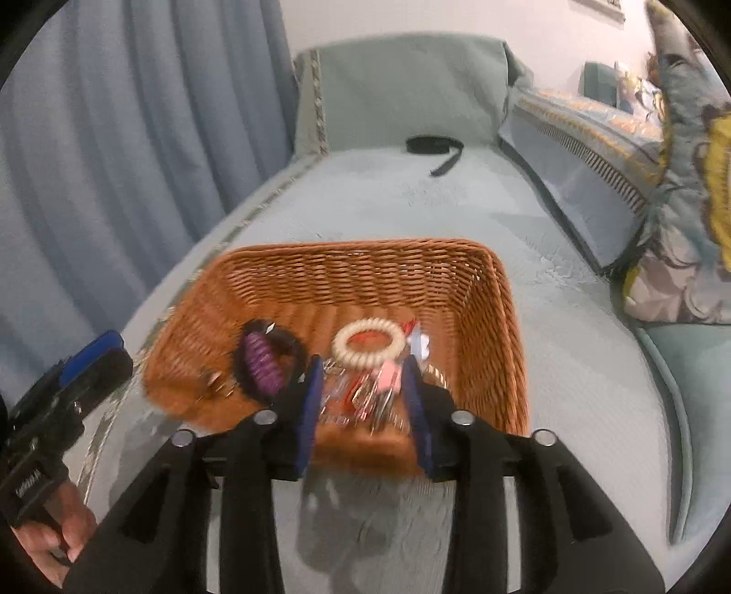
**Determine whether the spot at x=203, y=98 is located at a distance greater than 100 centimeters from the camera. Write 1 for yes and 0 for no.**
0

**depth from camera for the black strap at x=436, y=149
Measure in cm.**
76.4 centimeters

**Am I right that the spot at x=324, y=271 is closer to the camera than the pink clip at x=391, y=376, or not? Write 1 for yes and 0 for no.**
0

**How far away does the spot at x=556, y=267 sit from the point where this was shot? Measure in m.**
0.312 meters

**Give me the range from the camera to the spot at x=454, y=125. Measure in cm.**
79.4 centimeters

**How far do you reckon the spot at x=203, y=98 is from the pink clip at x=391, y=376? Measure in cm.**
80.5 centimeters

